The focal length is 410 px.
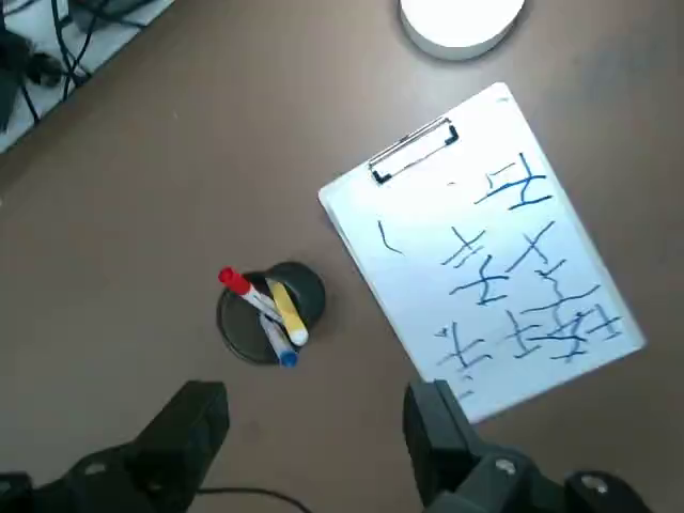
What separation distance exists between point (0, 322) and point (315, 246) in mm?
445

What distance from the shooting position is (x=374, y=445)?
483 millimetres

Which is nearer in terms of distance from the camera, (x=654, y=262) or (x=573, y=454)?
(x=654, y=262)

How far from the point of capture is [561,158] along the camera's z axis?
412 mm

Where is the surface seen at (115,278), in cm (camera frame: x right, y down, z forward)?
(-28.5, 2.2, 51.0)

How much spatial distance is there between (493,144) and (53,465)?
2.281 ft

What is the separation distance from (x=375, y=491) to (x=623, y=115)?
0.487 meters

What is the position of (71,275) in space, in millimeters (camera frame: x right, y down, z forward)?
(-348, 18, 520)

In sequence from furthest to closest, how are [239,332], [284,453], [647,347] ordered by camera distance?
[284,453], [647,347], [239,332]

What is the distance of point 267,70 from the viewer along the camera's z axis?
44.7 cm

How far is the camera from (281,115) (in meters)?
0.451

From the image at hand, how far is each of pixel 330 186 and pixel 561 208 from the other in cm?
23.9

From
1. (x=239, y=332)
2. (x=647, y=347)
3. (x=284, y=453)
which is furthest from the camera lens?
(x=284, y=453)

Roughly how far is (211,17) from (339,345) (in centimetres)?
39.2

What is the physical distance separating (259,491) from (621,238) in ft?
1.665

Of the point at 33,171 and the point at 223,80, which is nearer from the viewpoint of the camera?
the point at 223,80

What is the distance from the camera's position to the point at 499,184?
422 millimetres

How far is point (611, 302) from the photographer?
1.380ft

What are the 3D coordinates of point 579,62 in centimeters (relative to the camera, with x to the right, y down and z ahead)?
(22.8, -19.3, 39.8)

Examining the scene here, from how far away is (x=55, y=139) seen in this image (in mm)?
500

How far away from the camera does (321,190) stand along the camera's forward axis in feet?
1.488

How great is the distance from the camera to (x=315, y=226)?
0.461 m
